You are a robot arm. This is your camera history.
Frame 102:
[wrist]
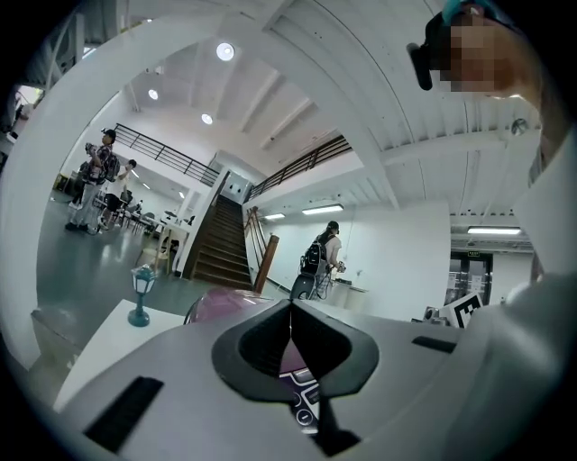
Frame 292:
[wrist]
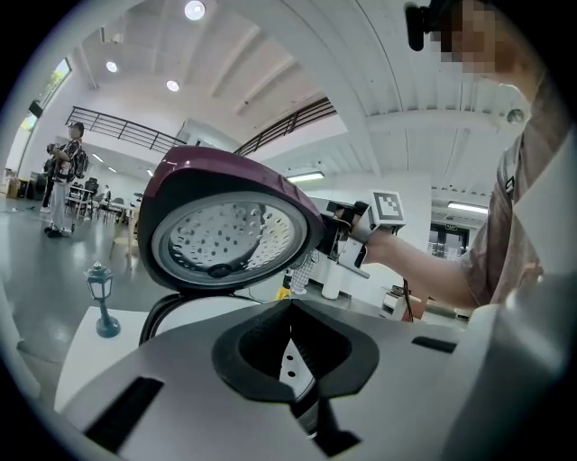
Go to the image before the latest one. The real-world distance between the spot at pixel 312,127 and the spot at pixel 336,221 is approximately four hundred fifty-nine centimetres.
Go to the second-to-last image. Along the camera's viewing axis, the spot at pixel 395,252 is two hundred six centimetres out.
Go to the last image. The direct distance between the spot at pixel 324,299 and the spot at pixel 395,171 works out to two hundred seventy-three centimetres.
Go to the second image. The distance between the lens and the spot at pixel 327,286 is two hundred twenty-four centimetres.
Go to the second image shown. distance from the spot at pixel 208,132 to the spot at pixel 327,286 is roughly seven hundred eighty-three centimetres
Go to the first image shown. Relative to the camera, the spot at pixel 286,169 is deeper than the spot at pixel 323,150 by one hundred twenty-three centimetres.
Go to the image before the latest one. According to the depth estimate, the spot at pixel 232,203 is five hundred seventy-six centimetres from the camera.
